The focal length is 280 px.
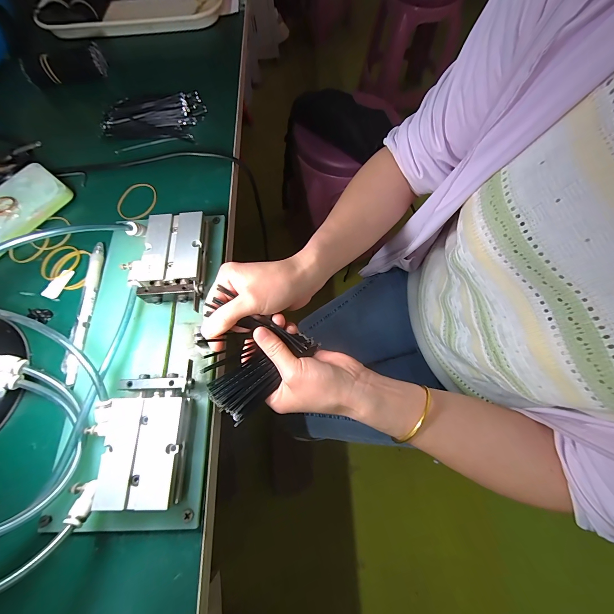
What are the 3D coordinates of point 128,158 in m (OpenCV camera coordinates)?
(-0.223, -0.186, 0.347)

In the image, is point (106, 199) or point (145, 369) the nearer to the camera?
point (145, 369)

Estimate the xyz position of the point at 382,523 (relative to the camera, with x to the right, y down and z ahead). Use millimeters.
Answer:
(247, 709, 907)

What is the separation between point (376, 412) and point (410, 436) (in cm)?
3.8

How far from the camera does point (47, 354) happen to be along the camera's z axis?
0.848ft

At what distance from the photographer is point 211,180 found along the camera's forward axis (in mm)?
328

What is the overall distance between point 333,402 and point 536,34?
0.891 ft

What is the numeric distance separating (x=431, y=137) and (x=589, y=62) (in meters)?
0.130

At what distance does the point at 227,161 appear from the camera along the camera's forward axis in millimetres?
339

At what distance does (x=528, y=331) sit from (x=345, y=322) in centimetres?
30.6

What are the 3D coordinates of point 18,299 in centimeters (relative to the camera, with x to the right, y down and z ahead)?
(-29.4, -0.8, 28.3)

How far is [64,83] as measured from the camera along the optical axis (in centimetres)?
41.0

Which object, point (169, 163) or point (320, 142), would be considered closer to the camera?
point (169, 163)

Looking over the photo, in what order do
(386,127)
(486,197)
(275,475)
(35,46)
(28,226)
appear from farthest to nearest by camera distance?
(275,475)
(386,127)
(35,46)
(28,226)
(486,197)

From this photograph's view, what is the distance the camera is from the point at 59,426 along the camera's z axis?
238 millimetres

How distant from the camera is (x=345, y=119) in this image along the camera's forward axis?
705mm

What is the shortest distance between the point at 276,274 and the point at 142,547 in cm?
22.9

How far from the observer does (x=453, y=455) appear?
23.7 centimetres

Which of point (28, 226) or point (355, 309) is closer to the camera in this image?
point (28, 226)

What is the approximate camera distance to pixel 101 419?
0.214m

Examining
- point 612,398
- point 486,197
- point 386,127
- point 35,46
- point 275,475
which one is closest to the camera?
point 612,398

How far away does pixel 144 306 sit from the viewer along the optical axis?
0.266m
